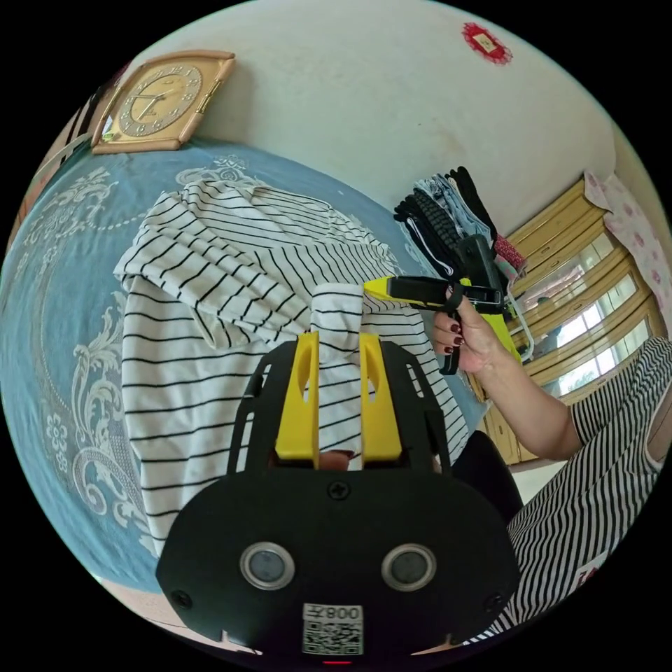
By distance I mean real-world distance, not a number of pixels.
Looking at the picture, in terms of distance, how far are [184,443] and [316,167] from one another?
3.005ft

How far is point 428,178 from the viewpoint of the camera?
2.195 feet

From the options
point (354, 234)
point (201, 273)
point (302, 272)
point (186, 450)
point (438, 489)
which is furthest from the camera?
point (354, 234)

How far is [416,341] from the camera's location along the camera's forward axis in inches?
17.05

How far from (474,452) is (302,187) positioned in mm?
893

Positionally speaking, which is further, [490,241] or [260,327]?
[490,241]

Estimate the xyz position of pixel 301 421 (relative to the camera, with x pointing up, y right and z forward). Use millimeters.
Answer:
(-30, -14, 71)

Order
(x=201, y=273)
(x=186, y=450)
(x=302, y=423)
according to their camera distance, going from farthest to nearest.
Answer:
1. (x=201, y=273)
2. (x=186, y=450)
3. (x=302, y=423)

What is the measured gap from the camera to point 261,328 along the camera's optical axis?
0.22 m

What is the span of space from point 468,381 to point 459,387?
8.7cm

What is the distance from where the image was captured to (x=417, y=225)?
2.478ft

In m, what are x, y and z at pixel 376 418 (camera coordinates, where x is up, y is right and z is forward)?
(-0.030, 0.015, 0.073)

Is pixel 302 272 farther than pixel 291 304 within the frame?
Yes

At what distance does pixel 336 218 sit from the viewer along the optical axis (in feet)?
1.56

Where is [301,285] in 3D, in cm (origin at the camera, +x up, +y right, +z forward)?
(9.1, -5.8, 30.4)

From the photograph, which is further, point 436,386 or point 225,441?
point 436,386

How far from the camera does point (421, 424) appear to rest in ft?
0.23

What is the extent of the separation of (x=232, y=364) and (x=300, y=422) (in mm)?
165

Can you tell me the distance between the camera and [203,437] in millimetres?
150

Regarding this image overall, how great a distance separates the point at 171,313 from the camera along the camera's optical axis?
18.0cm

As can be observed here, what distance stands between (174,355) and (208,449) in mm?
105

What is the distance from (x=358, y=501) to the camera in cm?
4.4
